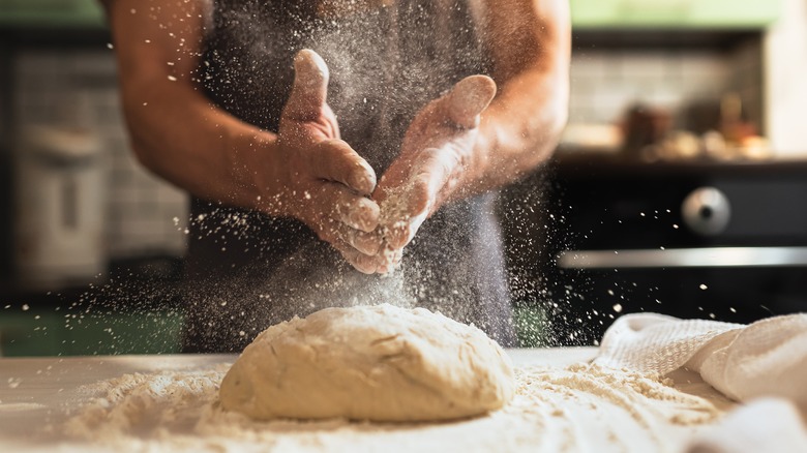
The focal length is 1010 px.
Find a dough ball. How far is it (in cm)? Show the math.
Location: (370, 368)
Endpoints: (228, 372), (511, 364)
Apparent size = sqrt((511 - 228)^2 + (372 - 364)^2) = 283 px
Real size: about 24.0 cm
Depth = focal length * real size / apparent size = 1010 * 24.0 / 283 = 85.7 cm
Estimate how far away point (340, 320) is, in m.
0.891
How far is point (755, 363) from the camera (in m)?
0.885
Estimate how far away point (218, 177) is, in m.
1.143
